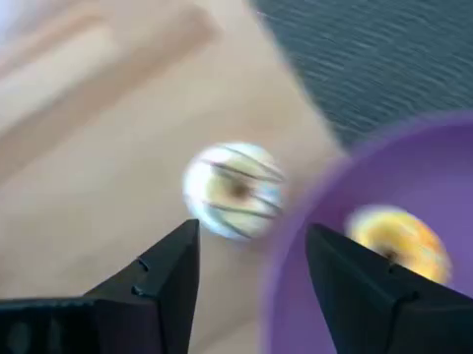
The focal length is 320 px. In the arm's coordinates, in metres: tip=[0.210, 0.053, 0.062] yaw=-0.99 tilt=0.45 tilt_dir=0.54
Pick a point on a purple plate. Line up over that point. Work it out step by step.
Purple plate: pixel (454, 170)
Spot straight below the gripper: (245, 227)
Error right in the picture ~ 0.111 m
Error up in the picture ~ 0.029 m
Picture right, in the arm's axes = (cos(yaw), sin(yaw)) = (cos(-0.99), sin(-0.99)) = (0.549, -0.836)
Picture up, in the arm's axes = (-sin(yaw), cos(yaw)) = (0.836, 0.549)
Move = error right * picture right + error up * picture up = 0.111 * (0.549, -0.836) + 0.029 * (0.836, 0.549) = (0.085, -0.077) m
Target = tip + move = (0.210, 0.053) + (0.085, -0.077) = (0.295, -0.024) m
Distance to move = sqrt(0.085**2 + (-0.077)**2) = 0.115 m
Lined up to begin with (within 0.02 m)? 0.115 >= 0.02, so no
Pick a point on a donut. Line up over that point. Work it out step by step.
Donut: pixel (233, 176)
Spot straight below the gripper: (245, 227)
Error right in the picture ~ -0.007 m
Error up in the picture ~ 0.027 m
Picture right, in the arm's axes = (cos(yaw), sin(yaw)) = (cos(-0.99), sin(-0.99)) = (0.549, -0.836)
Picture up, in the arm's axes = (-sin(yaw), cos(yaw)) = (0.836, 0.549)
Move = error right * picture right + error up * picture up = -0.007 * (0.549, -0.836) + 0.027 * (0.836, 0.549) = (0.019, 0.021) m
Target = tip + move = (0.210, 0.053) + (0.019, 0.021) = (0.229, 0.074) m
Distance to move = sqrt(0.019**2 + 0.021**2) = 0.028 m
Lined up to begin with (within 0.02 m)? 0.028 >= 0.02, so no
